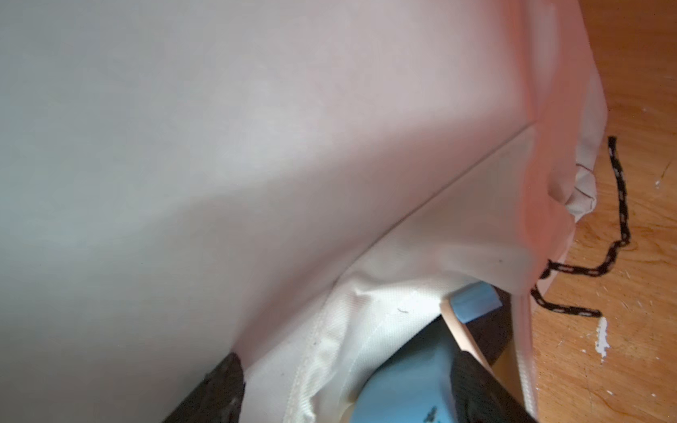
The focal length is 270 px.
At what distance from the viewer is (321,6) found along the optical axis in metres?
0.063

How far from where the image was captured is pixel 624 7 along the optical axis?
0.656ft

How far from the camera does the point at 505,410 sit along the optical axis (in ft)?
0.215

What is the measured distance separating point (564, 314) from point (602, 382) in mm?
52

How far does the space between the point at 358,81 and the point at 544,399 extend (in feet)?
0.928

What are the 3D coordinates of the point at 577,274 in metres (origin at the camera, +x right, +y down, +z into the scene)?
(0.192, 0.047, 0.208)

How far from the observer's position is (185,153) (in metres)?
0.063

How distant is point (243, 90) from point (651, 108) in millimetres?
290

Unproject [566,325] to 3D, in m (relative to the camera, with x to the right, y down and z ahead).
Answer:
(0.186, 0.086, 0.210)

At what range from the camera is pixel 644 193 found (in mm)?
192

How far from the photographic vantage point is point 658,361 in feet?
0.613

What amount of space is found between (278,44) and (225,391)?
3.53 inches

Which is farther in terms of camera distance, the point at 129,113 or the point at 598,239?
the point at 598,239

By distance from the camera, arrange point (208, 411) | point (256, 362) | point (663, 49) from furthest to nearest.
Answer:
1. point (663, 49)
2. point (256, 362)
3. point (208, 411)

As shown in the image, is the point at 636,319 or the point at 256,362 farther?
the point at 636,319

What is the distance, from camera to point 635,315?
193 mm

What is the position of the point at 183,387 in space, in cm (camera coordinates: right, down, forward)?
(-4.8, 5.1, 8.6)

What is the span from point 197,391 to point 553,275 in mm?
254

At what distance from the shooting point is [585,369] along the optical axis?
20.5 cm

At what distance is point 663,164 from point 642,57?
7.7 cm

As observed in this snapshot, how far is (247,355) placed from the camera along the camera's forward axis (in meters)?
0.093

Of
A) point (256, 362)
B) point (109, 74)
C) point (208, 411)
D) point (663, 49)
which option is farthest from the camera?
point (663, 49)

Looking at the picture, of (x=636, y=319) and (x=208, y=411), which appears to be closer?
(x=208, y=411)
